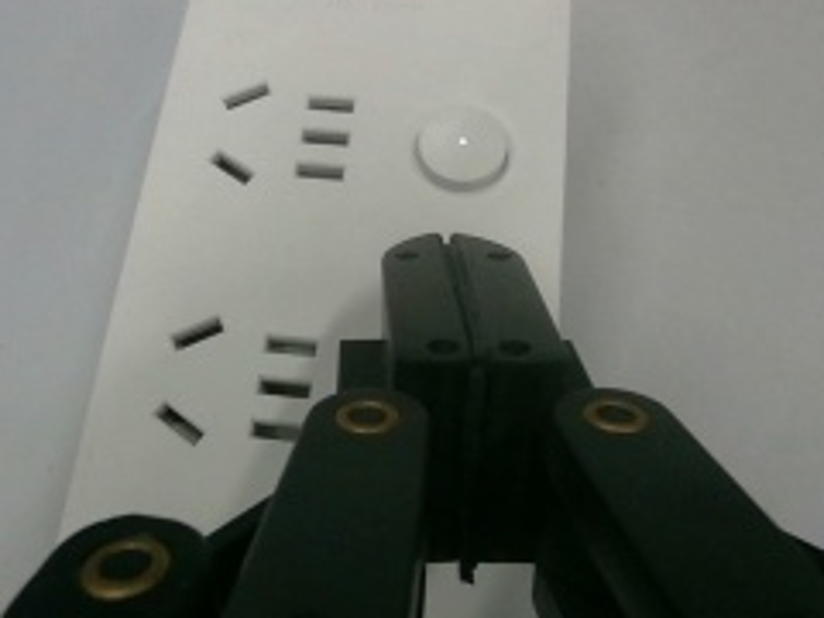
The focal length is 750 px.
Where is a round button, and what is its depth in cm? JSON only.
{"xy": [461, 142], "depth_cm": 12.1}
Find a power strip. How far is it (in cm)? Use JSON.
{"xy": [362, 125], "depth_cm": 12.5}
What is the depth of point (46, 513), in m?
0.14
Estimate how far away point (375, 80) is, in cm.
12.7
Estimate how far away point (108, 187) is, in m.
0.16
